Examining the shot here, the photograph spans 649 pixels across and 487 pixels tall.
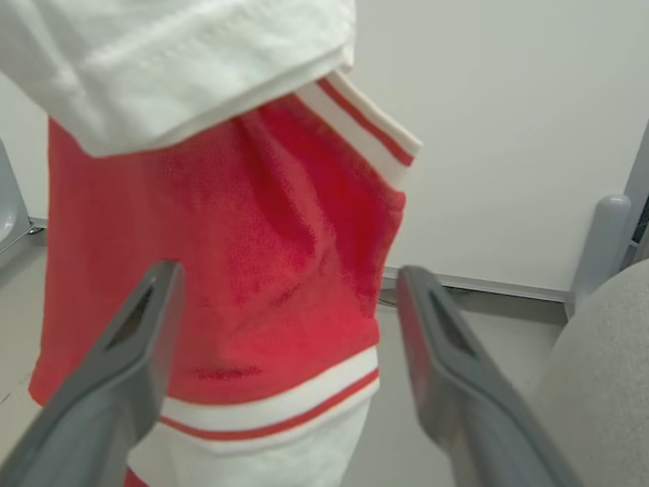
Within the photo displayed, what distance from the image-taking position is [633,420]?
1.083 ft

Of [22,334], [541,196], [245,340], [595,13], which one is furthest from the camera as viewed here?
[22,334]

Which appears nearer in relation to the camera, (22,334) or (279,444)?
(279,444)

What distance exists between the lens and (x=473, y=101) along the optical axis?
0.683 metres

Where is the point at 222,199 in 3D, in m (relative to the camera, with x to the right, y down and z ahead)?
(-0.025, -0.011, 0.134)

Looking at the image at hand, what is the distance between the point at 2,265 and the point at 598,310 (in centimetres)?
96.7

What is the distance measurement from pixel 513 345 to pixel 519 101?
365mm

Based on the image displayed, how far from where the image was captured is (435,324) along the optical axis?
9.1 centimetres

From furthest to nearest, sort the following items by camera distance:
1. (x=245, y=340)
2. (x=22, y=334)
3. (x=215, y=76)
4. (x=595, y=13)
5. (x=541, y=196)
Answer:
1. (x=22, y=334)
2. (x=541, y=196)
3. (x=595, y=13)
4. (x=245, y=340)
5. (x=215, y=76)

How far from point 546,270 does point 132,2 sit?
2.592 feet

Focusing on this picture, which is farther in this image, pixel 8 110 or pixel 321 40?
pixel 8 110

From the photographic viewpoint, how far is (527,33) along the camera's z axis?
0.628 metres

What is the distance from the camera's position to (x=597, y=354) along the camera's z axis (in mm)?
401

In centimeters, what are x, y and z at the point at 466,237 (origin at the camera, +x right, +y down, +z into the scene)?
(20.2, -0.9, 79.2)

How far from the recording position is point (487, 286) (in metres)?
0.830

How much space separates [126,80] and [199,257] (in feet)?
0.177

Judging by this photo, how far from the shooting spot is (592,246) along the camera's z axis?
75.3 cm

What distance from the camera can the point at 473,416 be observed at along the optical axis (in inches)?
2.91

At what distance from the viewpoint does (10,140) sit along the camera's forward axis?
2.880 feet

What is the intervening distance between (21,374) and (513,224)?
72.8 cm

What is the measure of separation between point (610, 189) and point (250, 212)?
69.0cm

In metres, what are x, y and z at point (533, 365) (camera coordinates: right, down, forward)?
(0.300, 0.176, 0.794)

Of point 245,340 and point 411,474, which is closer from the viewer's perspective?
point 245,340
